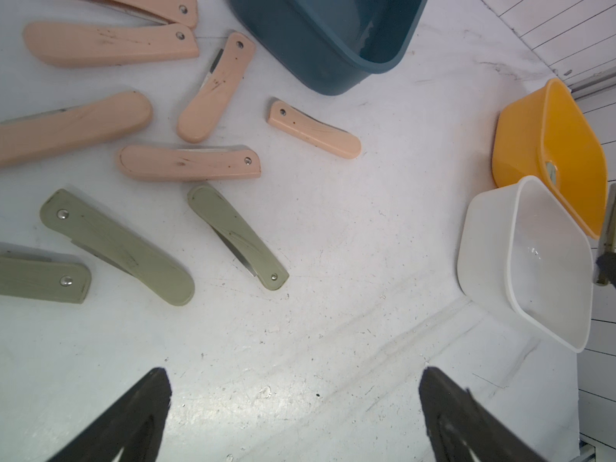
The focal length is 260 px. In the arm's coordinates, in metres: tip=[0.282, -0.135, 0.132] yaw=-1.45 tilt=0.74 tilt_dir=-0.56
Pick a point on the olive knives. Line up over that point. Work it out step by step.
Olive knives: pixel (118, 241)
Spot straight below the gripper: (212, 315)
Error right in the image ≈ -0.062 m
Error up in the image ≈ 0.052 m
Image right, in the arm's axes = (cos(yaw), sin(yaw)) = (cos(-1.45), sin(-1.45)) = (0.121, -0.993)
Image up, in the arm's axes = (-sin(yaw), cos(yaw)) = (0.993, 0.121)
Move = error right × image right + error up × image up = -0.062 × (0.121, -0.993) + 0.052 × (0.993, 0.121) = (0.044, 0.068) m
Goal = tip + move = (0.282, -0.135) + (0.044, 0.068) = (0.326, -0.067) m
Length of the move = √(0.044² + 0.068²) = 0.081 m
Already lined up (within 0.02 m)? 0.081 ≥ 0.02, so no
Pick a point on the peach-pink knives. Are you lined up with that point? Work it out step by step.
Peach-pink knives: pixel (52, 131)
Spot straight below the gripper: (212, 315)
Error right in the image ≈ -0.096 m
Error up in the image ≈ 0.111 m
Image right, in the arm's axes = (cos(yaw), sin(yaw)) = (cos(-1.45), sin(-1.45)) = (0.121, -0.993)
Image up, in the arm's axes = (-sin(yaw), cos(yaw)) = (0.993, 0.121)
Move = error right × image right + error up × image up = -0.096 × (0.121, -0.993) + 0.111 × (0.993, 0.121) = (0.099, 0.109) m
Goal = tip + move = (0.282, -0.135) + (0.099, 0.109) = (0.381, -0.026) m
Length of the move = √(0.099² + 0.109²) = 0.147 m
Lined up (within 0.02 m)? 0.147 ≥ 0.02, so no
